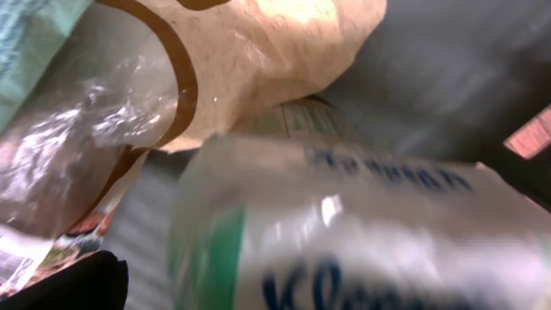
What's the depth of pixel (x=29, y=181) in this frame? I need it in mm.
104 mm
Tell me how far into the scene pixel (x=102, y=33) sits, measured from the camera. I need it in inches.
3.7 in
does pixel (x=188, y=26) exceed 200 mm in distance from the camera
no
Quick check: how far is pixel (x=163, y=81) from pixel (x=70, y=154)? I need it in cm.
4.1 cm
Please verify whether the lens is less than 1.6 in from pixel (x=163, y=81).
no
